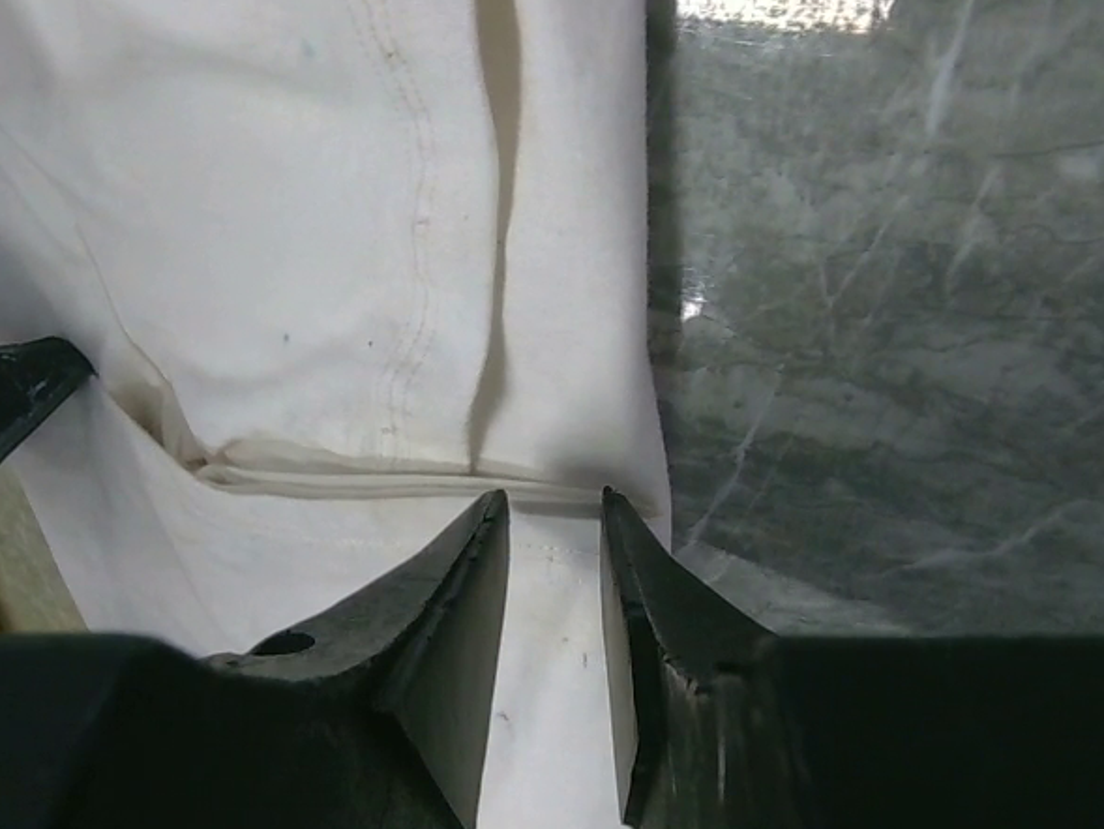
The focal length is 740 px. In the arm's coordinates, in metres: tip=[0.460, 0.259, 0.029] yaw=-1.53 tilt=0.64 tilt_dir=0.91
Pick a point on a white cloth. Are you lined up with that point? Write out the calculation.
White cloth: at (325, 209)
Spot straight below the gripper: (566, 495)
Error right in the image ≈ -0.057 m
Error up in the image ≈ 0.052 m
Image right, in the arm's axes = (cos(yaw), sin(yaw)) = (cos(-1.53), sin(-1.53)) = (0.041, -0.999)
Image up, in the arm's axes = (-sin(yaw), cos(yaw)) = (0.999, 0.041)
Move = error right × image right + error up × image up = -0.057 × (0.041, -0.999) + 0.052 × (0.999, 0.041) = (0.050, 0.059) m
New position = tip + move = (0.460, 0.259) + (0.050, 0.059) = (0.510, 0.318) m
Distance to move = √(0.050² + 0.059²) = 0.077 m
Lined up (within 0.02 m)? 0.077 ≥ 0.02, so no
